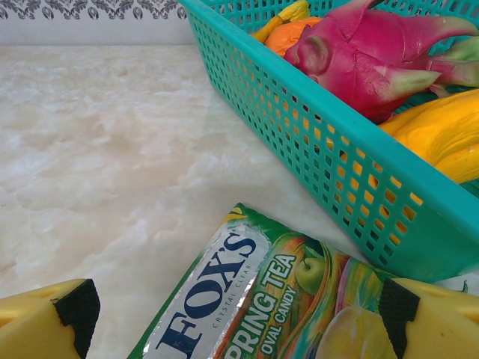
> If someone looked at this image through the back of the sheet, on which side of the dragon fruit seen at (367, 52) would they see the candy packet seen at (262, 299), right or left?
Right.
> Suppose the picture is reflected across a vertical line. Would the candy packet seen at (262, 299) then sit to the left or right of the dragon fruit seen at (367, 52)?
Right.
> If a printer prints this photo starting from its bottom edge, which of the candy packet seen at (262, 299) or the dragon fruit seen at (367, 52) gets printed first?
The candy packet.
